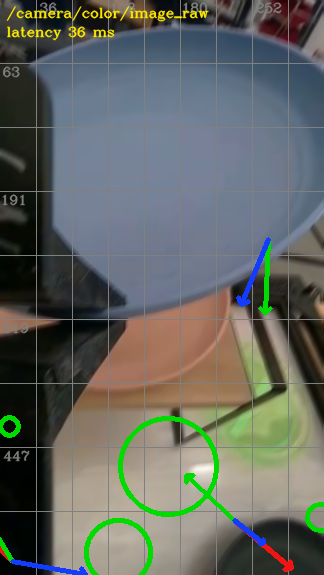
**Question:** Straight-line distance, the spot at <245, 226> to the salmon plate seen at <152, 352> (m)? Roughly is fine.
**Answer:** The estimated distance from the salmon plate seen at <152, 352> to the spot at <245, 226> is 0.10 meters.

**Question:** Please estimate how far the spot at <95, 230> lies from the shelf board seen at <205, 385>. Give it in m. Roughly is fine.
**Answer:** The shelf board seen at <205, 385> lies at a distance from the spot at <95, 230> of about 0.11 meters.

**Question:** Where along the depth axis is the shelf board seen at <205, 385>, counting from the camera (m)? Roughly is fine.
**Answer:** From where the picture was taken, the shelf board seen at <205, 385> is about 0.18 meters away.

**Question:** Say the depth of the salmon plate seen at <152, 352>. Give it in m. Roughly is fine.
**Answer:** The camera depth at the salmon plate seen at <152, 352> is 0.18 meters.

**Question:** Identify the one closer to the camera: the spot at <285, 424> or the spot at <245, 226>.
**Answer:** Checking the spot at <285, 424> against the spot at <245, 226>, the one with less depth is the spot at <245, 226>.

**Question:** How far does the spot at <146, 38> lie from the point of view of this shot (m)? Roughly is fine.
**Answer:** Looking through the camera, the spot at <146, 38> is about 0.17 meters away.

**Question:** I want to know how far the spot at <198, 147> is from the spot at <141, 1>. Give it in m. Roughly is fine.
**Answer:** From the spot at <198, 147> to the spot at <141, 1> it is 3.32 meters.

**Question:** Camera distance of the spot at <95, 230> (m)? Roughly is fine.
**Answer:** The distance between the lens and the spot at <95, 230> is 0.14 meters.

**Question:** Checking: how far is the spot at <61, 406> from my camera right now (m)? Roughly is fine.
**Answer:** The z-distance from the camera to the spot at <61, 406> is 0.06 meters.

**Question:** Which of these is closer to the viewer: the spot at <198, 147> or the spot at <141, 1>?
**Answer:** The nearer to the camera, of the spot at <198, 147> and the spot at <141, 1>, is the spot at <198, 147>.

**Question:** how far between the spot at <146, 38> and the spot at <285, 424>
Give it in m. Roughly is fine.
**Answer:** The distance of the spot at <146, 38> from the spot at <285, 424> is about 0.38 meters.

